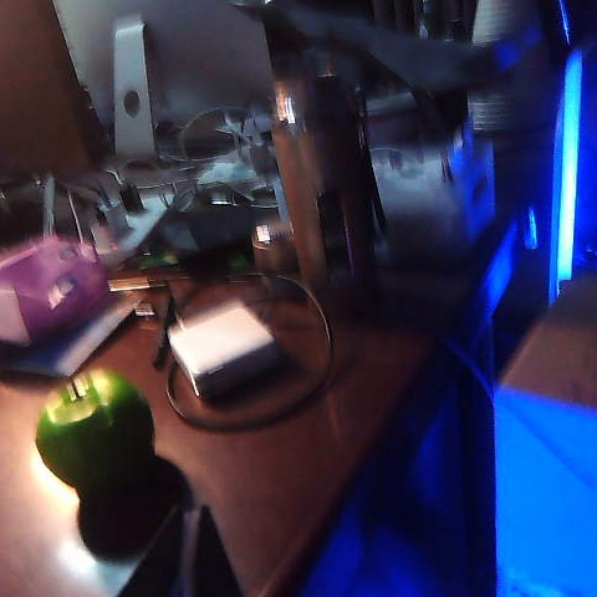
is the apple more right than the gripper fingers
no
How far is the apple from where the picture was taken?
36.8 centimetres from the camera.
How far does the arm still need to advance before the fingertips are even with the white power adapter?
Roughly 33.2 centimetres.
